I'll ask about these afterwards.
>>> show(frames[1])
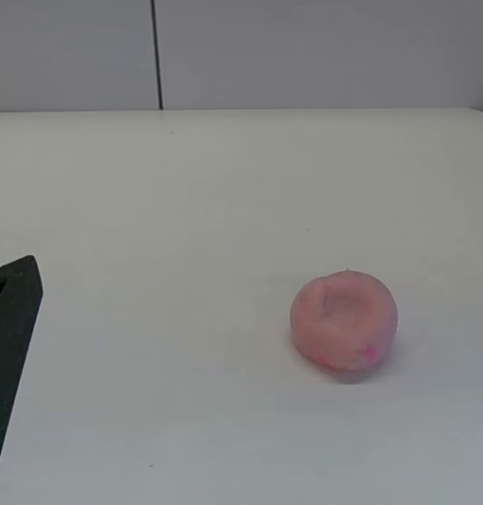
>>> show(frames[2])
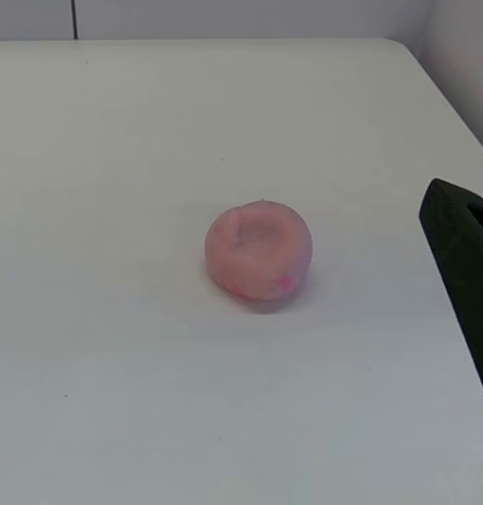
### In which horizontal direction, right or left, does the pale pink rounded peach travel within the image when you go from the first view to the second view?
left

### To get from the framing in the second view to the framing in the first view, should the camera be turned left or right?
left

